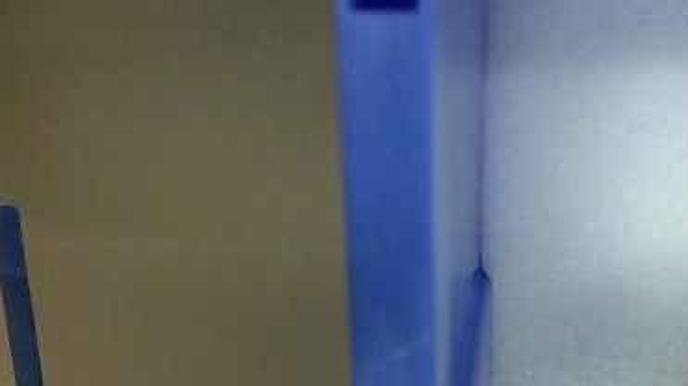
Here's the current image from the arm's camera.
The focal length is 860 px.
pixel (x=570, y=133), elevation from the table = 3 cm
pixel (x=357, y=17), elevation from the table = 14 cm
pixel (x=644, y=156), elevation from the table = 3 cm
